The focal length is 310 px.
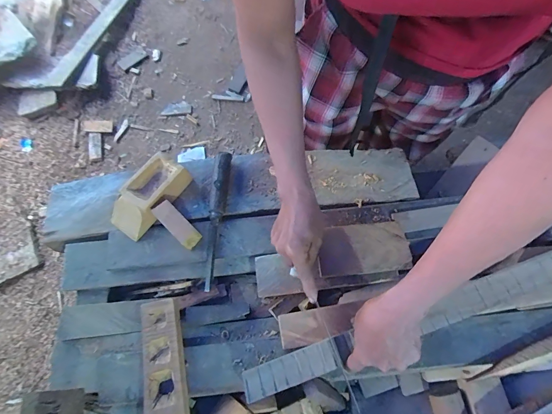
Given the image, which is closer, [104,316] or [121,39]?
[104,316]

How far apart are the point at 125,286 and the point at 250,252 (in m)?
0.230

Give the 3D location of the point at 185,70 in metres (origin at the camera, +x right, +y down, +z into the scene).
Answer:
(-0.443, -0.666, 1.533)

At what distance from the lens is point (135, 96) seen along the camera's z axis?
4.868ft

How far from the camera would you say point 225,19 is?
1.629 m

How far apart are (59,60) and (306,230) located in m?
1.670

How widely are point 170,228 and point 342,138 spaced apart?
0.430 meters

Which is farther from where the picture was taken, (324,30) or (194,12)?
(194,12)

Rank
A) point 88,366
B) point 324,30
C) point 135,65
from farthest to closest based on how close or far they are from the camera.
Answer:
point 135,65 → point 88,366 → point 324,30

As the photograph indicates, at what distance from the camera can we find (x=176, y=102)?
1466 millimetres

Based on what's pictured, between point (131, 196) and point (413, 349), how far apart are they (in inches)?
18.65

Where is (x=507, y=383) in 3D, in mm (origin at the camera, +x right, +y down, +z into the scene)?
(372, 285, 505)

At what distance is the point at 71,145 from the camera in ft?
4.665

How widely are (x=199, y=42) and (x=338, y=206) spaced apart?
1415 millimetres

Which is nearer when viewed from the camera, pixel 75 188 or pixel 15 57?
pixel 75 188

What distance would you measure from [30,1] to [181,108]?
3.457 feet

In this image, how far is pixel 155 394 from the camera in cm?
45.8

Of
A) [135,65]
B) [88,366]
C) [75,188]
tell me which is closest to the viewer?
[88,366]

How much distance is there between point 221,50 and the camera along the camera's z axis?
154.8cm

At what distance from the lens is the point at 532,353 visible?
1.493 ft

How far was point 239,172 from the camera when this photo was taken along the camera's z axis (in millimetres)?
588

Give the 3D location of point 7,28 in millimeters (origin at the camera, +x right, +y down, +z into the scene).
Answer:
(-1222, -811, 1426)

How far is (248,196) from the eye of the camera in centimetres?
57.0
